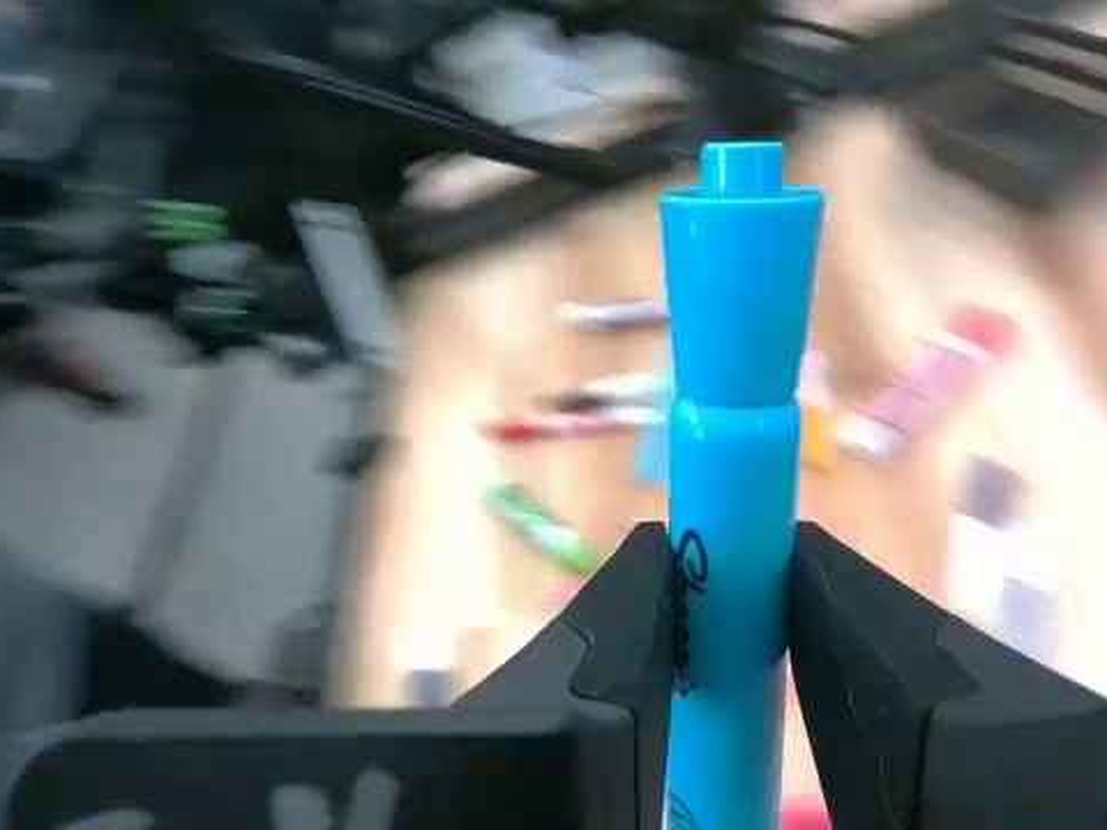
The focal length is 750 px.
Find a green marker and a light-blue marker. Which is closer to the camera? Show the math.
Green marker: pixel (517, 508), depth: about 49.6 cm
Light-blue marker: pixel (741, 222), depth: about 7.9 cm
Depths: 7.9 < 49.6
Answer: light-blue marker
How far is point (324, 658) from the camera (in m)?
0.511
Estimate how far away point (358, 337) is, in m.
0.670
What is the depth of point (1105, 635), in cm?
34.1
